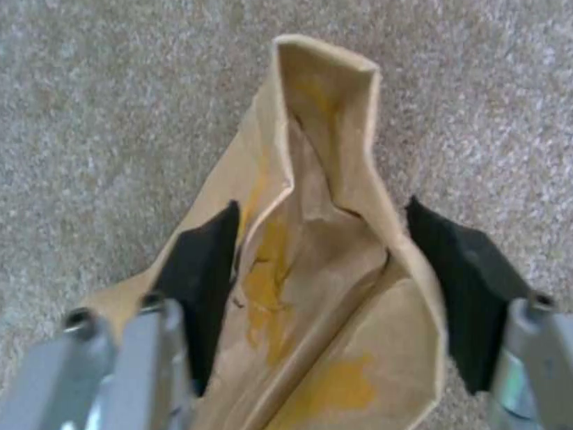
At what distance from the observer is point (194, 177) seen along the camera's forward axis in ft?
0.58

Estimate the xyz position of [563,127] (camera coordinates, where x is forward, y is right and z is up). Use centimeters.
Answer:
(14.9, 12.4, 3.0)

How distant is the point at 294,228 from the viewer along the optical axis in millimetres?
147

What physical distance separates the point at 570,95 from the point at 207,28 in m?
0.17

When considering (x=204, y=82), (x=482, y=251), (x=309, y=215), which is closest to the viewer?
(x=482, y=251)

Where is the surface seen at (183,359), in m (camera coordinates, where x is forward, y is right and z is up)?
(0.081, -0.024, -0.026)

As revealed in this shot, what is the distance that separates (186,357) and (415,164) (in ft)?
0.40

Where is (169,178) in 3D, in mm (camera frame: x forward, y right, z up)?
(179, -60, 14)

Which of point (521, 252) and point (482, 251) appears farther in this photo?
point (521, 252)

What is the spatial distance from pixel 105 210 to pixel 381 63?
15.2 centimetres

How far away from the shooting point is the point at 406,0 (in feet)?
0.53

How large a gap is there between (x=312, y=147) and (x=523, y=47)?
0.10 metres

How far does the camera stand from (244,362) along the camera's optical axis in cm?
15.0

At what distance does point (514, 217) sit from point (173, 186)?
16.5cm

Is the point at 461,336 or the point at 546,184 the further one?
the point at 546,184

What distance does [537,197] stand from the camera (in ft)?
0.49

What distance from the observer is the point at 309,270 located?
5.78 inches

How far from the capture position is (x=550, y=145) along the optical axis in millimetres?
150

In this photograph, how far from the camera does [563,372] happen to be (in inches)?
2.53

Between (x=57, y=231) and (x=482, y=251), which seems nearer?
(x=482, y=251)

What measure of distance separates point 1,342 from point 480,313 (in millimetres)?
235

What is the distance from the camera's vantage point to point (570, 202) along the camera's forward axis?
0.15 m

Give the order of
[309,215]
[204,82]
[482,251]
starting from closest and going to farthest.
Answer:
[482,251] → [309,215] → [204,82]
